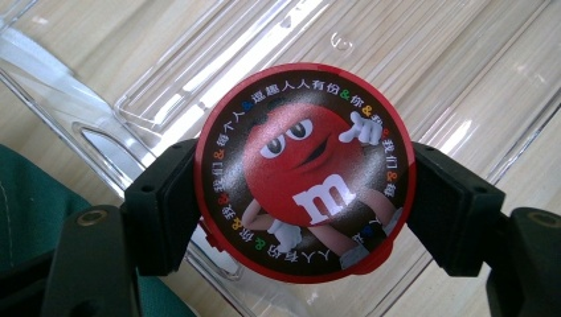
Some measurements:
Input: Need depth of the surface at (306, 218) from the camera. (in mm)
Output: The depth is 69 mm.
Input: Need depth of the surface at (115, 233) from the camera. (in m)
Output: Depth: 0.062 m.
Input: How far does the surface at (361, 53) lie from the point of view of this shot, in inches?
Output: Looks like 7.0 in.
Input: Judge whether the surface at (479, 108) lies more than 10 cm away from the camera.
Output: Yes
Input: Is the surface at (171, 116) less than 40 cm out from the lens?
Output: Yes
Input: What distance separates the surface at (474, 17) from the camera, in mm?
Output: Maybe 182 mm.
